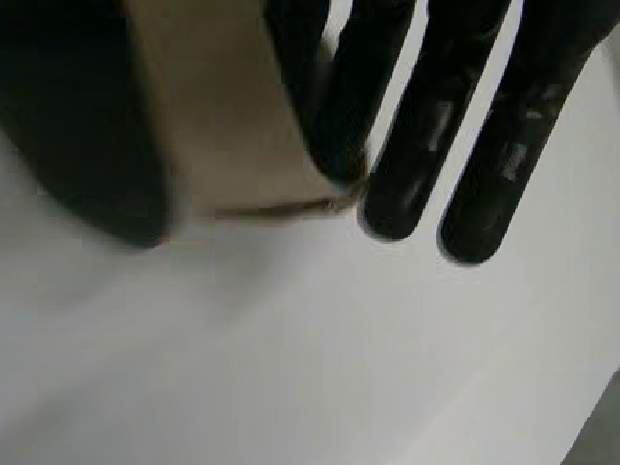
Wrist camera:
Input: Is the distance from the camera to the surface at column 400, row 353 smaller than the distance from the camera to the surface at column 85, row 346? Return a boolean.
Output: False
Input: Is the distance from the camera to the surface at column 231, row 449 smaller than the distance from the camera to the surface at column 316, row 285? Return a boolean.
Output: True
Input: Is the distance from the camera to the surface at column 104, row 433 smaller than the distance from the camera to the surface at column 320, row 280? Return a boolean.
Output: True
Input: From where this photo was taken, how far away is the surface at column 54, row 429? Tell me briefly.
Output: Depth: 8.2 in.
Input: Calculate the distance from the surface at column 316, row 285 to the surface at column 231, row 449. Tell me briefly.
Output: Around 3.7 in.
